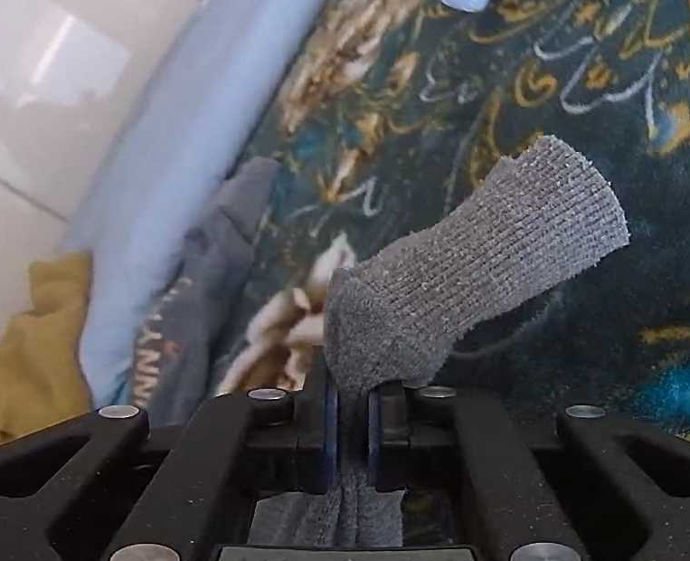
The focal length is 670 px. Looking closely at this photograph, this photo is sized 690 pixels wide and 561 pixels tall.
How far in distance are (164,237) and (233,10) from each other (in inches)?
11.49

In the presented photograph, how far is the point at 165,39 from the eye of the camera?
1.867 metres

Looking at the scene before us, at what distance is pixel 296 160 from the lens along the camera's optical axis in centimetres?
48.3

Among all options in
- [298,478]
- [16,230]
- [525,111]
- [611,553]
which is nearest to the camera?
[611,553]

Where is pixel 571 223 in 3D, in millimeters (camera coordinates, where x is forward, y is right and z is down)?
(122, 42, -10)

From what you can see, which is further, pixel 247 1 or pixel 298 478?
pixel 247 1

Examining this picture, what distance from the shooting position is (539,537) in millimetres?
64

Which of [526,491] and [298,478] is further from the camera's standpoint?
[298,478]

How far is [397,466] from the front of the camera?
0.100 metres

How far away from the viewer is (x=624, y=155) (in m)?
0.213

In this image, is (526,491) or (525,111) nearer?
(526,491)

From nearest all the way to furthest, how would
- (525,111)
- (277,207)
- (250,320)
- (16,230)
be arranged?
(525,111), (250,320), (277,207), (16,230)

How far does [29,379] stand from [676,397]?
643 millimetres

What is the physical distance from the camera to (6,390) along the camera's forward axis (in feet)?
2.136

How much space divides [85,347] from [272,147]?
10.79 inches

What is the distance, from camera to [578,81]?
9.72 inches

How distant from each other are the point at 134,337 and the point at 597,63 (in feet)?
1.654

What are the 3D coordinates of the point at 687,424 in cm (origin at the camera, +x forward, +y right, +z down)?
(15.6, 8.7, 3.9)

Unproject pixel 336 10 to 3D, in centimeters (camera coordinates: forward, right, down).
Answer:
(58.3, -0.8, -24.4)

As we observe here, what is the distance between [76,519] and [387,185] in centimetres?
29.2

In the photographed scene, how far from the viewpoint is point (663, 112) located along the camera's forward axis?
20.5cm

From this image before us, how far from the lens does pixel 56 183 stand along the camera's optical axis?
72.68 inches

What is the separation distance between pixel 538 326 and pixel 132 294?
1.588 feet
